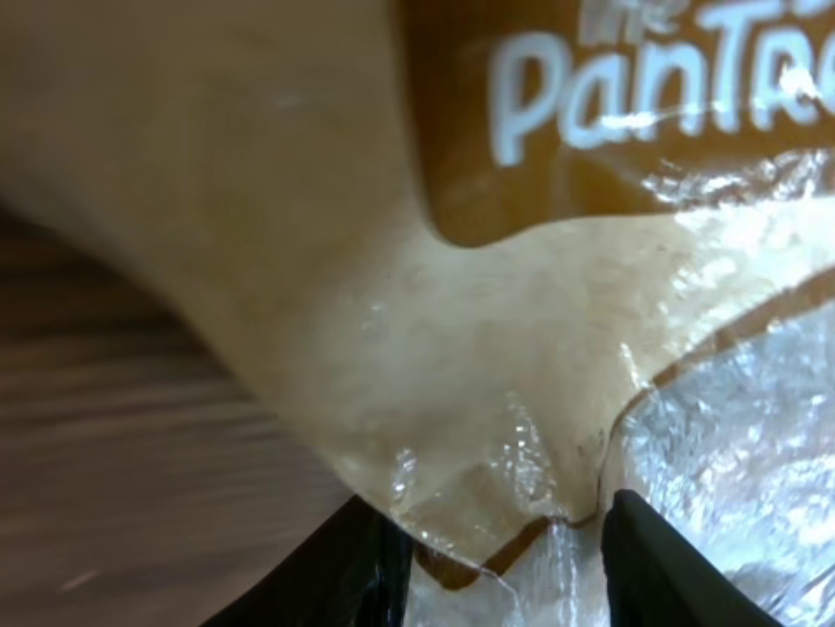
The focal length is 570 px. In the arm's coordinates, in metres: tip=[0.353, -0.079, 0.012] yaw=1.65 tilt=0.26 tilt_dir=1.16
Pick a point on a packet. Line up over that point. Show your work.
Packet: pixel (592, 246)
Spot straight below the gripper: (481, 458)
Offset right in the image ≈ 0.024 m
Offset up in the image ≈ 0.034 m
Image right, in the arm's axes = (cos(yaw), sin(yaw)) = (cos(1.65), sin(1.65)) = (-0.079, 0.997)
Image up, in the arm's axes = (-sin(yaw), cos(yaw)) = (-0.997, -0.079)
Move = offset right × image right + offset up × image up = 0.024 × (-0.079, 0.997) + 0.034 × (-0.997, -0.079) = (-0.036, 0.021) m
New position = tip + move = (0.353, -0.079) + (-0.036, 0.021) = (0.317, -0.058) m
Length of the move = √((-0.036)² + 0.021²) = 0.042 m
Lined up already (within 0.02 m)? 0.042 ≥ 0.02, so no
